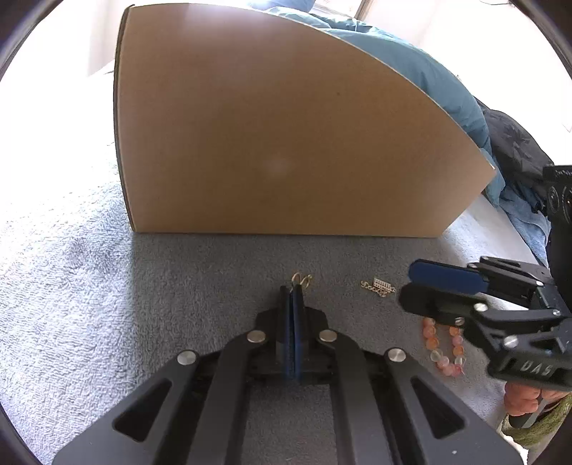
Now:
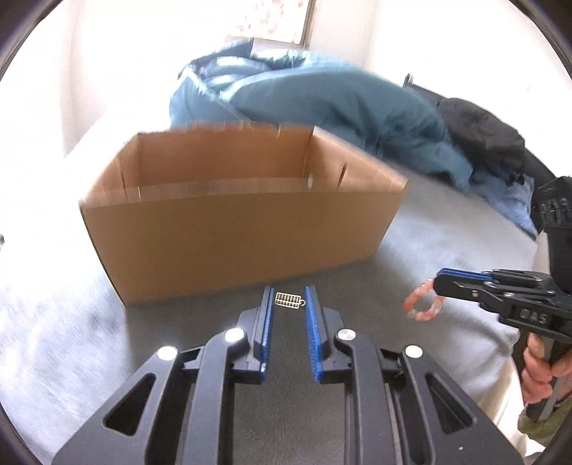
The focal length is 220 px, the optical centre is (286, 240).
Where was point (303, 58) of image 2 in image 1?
[368, 26]
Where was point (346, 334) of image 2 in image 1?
on the gripper
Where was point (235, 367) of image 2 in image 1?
on the gripper
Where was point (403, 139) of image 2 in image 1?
hidden
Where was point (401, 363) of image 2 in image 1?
on the gripper
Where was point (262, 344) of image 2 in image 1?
on the gripper
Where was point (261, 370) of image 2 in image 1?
on the gripper
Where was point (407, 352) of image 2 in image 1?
on the gripper
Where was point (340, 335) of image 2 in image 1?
on the gripper
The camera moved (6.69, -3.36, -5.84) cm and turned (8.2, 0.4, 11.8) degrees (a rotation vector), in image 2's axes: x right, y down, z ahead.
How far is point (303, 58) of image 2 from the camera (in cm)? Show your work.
In image 1: (368, 26)
Lens distortion: too large to triangulate
Estimated depth ≈ 59.0 cm
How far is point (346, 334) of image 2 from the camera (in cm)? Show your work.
In image 1: it moves with the camera, so can't triangulate
Estimated depth ≈ 7.7 cm
